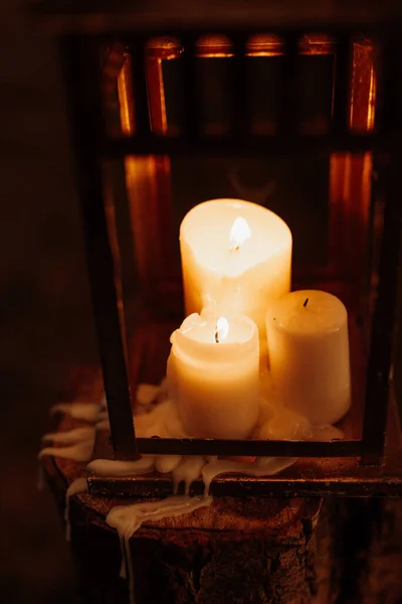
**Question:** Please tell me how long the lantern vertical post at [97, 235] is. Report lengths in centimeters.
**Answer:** Approximately 30.5 cm

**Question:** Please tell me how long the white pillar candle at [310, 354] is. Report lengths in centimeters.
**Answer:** Approximately 10.9 cm

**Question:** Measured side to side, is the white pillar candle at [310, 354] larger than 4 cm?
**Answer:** Yes

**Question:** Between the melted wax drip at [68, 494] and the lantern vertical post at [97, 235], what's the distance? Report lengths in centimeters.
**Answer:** Approximately 27.0 cm

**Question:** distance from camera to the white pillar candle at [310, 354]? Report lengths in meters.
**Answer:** Approximately 0.924 m

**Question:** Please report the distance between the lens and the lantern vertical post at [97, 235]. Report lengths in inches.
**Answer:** Approximately 32.2 in

